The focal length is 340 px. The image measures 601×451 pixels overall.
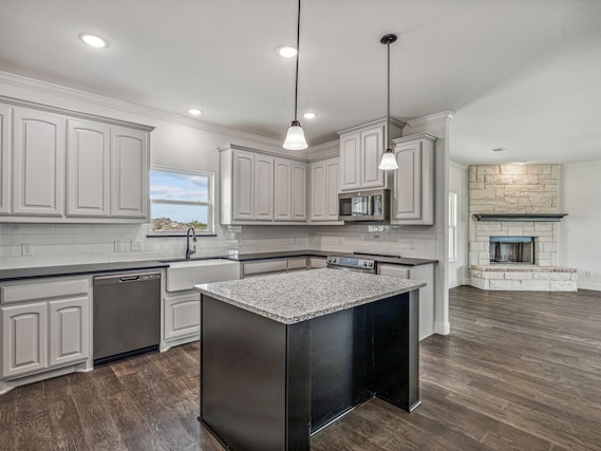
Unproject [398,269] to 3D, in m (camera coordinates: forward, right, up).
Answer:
(3.84, 1.10, -0.50)

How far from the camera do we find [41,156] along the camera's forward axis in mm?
2912

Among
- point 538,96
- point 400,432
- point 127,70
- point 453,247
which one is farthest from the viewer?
point 453,247

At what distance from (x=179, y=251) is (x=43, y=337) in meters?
1.67

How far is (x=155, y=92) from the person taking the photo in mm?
3414

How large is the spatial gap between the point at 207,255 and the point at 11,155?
2.27 m

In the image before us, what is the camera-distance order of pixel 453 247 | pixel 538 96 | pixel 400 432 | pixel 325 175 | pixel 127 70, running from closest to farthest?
pixel 400 432 < pixel 127 70 < pixel 538 96 < pixel 325 175 < pixel 453 247

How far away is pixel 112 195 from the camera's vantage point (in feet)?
10.8

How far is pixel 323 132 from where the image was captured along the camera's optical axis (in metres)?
4.90

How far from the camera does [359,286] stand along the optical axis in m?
2.27

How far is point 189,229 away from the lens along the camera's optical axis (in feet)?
13.6

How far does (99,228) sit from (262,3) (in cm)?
274

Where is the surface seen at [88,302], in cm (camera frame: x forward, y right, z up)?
(294, -191, -69)

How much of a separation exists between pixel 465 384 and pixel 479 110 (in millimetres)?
3031

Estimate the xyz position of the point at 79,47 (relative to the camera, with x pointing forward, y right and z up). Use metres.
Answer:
(2.55, -1.73, 1.40)

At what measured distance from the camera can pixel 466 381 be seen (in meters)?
2.95

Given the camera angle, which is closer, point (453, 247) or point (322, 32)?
point (322, 32)

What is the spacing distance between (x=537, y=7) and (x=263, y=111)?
2.67 metres

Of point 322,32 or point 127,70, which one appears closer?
point 322,32

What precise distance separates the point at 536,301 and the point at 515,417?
4.46 meters

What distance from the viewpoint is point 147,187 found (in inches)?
140

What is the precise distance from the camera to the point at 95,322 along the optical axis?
2.98 meters

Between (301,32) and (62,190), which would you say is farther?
(62,190)
